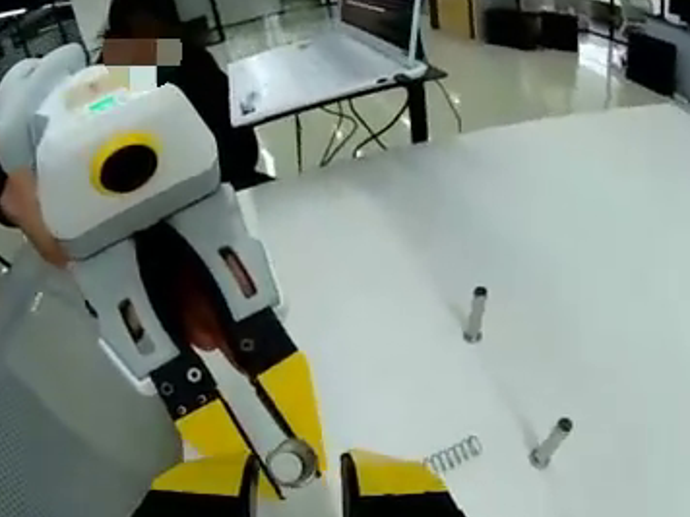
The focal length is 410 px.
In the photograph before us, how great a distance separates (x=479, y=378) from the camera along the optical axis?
32.1 centimetres

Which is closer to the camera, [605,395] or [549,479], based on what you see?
[549,479]

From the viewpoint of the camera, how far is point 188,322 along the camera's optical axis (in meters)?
0.18

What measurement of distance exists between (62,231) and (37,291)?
0.21m

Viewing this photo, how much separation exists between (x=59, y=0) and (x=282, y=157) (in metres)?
4.97

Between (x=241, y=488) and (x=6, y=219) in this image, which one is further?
(x=6, y=219)

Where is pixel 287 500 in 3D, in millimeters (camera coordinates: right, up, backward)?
(-37, -175, -258)

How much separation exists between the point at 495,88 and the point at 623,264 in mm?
3067

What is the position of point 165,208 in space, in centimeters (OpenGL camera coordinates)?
(-7.4, 2.2, -15.9)

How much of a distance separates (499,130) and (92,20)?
5.95 meters

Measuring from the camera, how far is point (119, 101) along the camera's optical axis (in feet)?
0.38

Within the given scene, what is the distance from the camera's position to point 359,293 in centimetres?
41.2

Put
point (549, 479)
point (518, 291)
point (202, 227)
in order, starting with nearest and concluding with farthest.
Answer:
point (202, 227) < point (549, 479) < point (518, 291)

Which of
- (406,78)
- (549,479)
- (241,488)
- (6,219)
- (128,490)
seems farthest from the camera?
(406,78)

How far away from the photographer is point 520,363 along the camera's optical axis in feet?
1.07

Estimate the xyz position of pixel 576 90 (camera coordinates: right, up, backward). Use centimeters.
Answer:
(205.7, 146.6, -295.2)

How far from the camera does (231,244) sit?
170 millimetres

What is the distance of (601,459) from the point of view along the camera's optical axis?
0.803 feet

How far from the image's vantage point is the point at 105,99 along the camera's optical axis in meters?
0.12

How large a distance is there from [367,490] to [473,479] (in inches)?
8.74

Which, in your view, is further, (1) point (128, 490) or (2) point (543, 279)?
(2) point (543, 279)

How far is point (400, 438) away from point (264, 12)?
5.80m

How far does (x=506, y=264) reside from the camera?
0.42 metres
